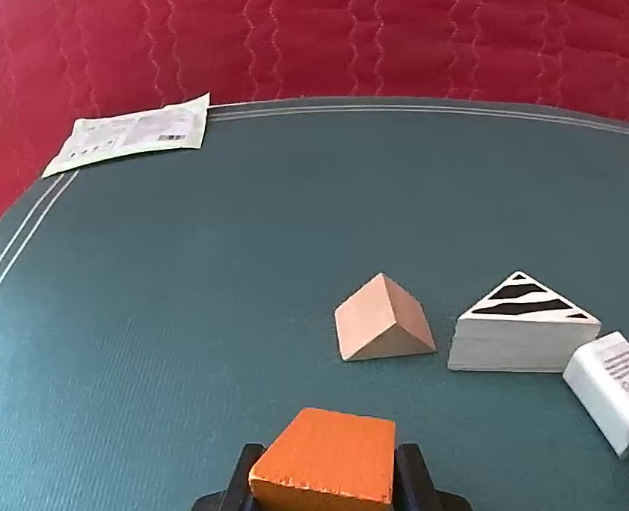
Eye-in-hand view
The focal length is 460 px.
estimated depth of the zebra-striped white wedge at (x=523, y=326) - 15.4 centimeters
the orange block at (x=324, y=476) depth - 8.8 centimeters
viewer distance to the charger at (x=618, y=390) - 13.3 centimeters
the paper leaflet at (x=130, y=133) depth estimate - 38.3 centimeters
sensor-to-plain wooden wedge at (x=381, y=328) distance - 17.1 centimeters
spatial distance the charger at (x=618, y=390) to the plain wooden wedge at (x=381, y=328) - 9.3 centimeters
